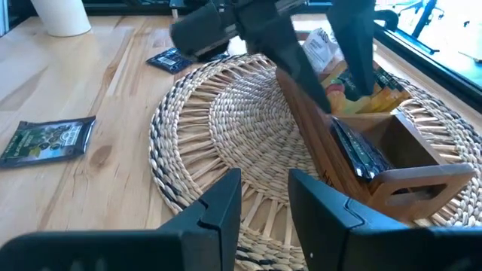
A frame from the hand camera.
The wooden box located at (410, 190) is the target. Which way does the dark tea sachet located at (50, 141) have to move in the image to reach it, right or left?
right
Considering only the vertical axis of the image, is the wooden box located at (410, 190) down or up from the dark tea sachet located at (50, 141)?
down
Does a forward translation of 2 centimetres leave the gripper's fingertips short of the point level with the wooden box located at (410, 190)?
yes
